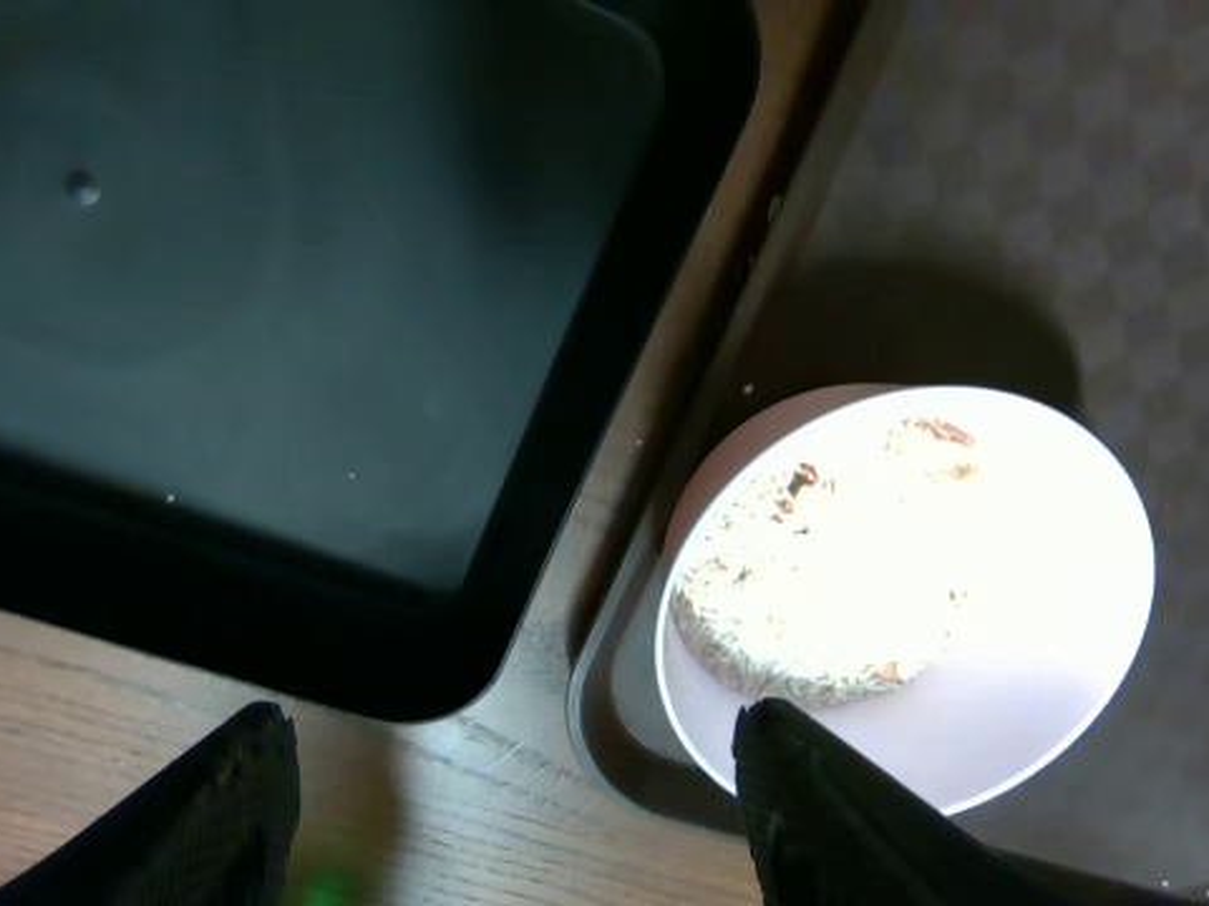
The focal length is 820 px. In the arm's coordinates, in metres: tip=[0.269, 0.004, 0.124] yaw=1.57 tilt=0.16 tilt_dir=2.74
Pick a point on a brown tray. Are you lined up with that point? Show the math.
Brown tray: pixel (1144, 841)
Where the gripper would land: (477, 427)
Error right in the image ≈ 0.233 m
Error up in the image ≈ -0.154 m
Image right, in the arm's axes = (cos(yaw), sin(yaw)) = (cos(1.57), sin(1.57)) = (0.001, 1.000)
Image up, in the arm's axes = (-sin(yaw), cos(yaw)) = (-1.000, 0.001)
Move = error right × image right + error up × image up = 0.233 × (0.001, 1.000) + (-0.154) × (-1.000, 0.001) = (0.154, 0.233) m
New position = tip + move = (0.269, 0.004) + (0.154, 0.233) = (0.423, 0.237) m
Distance to move = √(0.154² + 0.233²) = 0.279 m
Lined up (within 0.02 m)? 0.279 ≥ 0.02, so no
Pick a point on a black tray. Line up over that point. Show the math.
Black tray: pixel (192, 413)
Where the gripper would land: (477, 427)
Error right in the image ≈ -0.076 m
Error up in the image ≈ 0.005 m
Image right, in the arm's axes = (cos(yaw), sin(yaw)) = (cos(1.57), sin(1.57)) = (0.001, 1.000)
Image up, in the arm's axes = (-sin(yaw), cos(yaw)) = (-1.000, 0.001)
Move = error right × image right + error up × image up = -0.076 × (0.001, 1.000) + 0.005 × (-1.000, 0.001) = (-0.005, -0.076) m
New position = tip + move = (0.269, 0.004) + (-0.005, -0.076) = (0.264, -0.072) m
Distance to move = √((-0.005)² + (-0.076)²) = 0.076 m
Already lined up (within 0.02 m)? 0.076 ≥ 0.02, so no
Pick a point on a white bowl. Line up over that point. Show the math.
White bowl: pixel (965, 731)
Where the gripper would land: (477, 427)
Error right in the image ≈ 0.135 m
Error up in the image ≈ -0.081 m
Image right, in the arm's axes = (cos(yaw), sin(yaw)) = (cos(1.57), sin(1.57)) = (0.001, 1.000)
Image up, in the arm's axes = (-sin(yaw), cos(yaw)) = (-1.000, 0.001)
Move = error right × image right + error up × image up = 0.135 × (0.001, 1.000) + (-0.081) × (-1.000, 0.001) = (0.081, 0.135) m
New position = tip + move = (0.269, 0.004) + (0.081, 0.135) = (0.350, 0.139) m
Distance to move = √(0.081² + 0.135²) = 0.157 m
Already lined up (within 0.02 m)? 0.157 ≥ 0.02, so no
